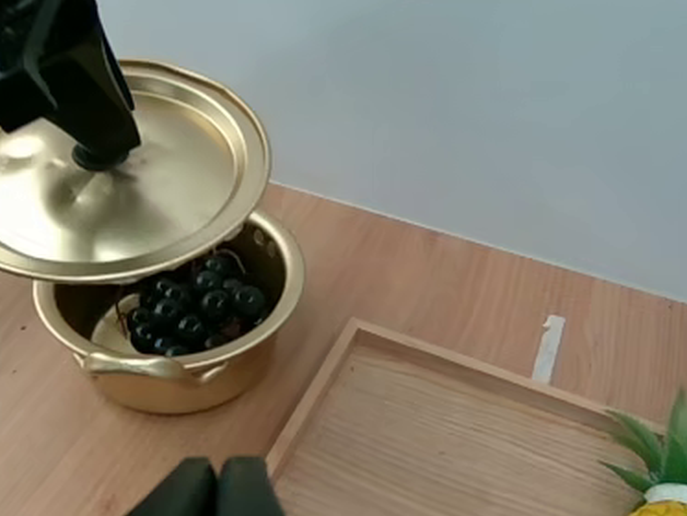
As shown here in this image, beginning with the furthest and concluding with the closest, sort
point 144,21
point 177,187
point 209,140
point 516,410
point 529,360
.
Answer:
point 144,21
point 529,360
point 516,410
point 209,140
point 177,187

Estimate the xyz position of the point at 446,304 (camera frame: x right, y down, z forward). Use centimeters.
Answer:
(7.7, 3.6, 54.0)

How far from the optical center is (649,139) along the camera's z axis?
494 millimetres

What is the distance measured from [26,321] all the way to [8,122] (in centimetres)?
28.5

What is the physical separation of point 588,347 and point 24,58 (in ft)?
1.367

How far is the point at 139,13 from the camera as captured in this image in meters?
0.589

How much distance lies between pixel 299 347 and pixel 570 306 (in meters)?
0.209

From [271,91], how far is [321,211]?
0.108 metres

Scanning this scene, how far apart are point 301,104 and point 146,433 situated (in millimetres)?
292

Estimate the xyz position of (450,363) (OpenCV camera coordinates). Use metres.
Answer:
(0.069, 0.069, 0.467)

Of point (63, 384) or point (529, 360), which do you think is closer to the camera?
point (63, 384)

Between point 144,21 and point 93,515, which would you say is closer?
point 93,515

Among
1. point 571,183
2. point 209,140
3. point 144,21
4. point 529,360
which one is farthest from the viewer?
point 144,21

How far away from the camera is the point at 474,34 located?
1.624ft

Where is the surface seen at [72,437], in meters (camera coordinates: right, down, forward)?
(-0.167, 0.111, 0.425)

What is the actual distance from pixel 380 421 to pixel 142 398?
14.6cm

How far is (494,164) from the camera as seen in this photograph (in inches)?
21.69

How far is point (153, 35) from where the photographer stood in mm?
597

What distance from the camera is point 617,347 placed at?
0.518m

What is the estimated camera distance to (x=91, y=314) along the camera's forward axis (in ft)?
1.593

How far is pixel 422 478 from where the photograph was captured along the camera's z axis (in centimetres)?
41.4

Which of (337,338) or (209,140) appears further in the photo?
(337,338)

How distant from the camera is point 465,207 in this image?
585mm
